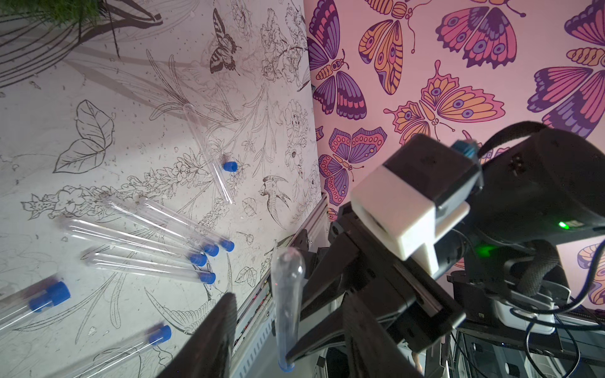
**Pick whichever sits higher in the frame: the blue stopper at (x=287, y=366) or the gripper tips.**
The gripper tips.

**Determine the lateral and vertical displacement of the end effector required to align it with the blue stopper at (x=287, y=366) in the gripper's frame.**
0.4 cm left, 8.0 cm down.

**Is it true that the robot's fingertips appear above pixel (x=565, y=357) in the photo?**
Yes.

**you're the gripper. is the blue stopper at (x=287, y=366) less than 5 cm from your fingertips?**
No.

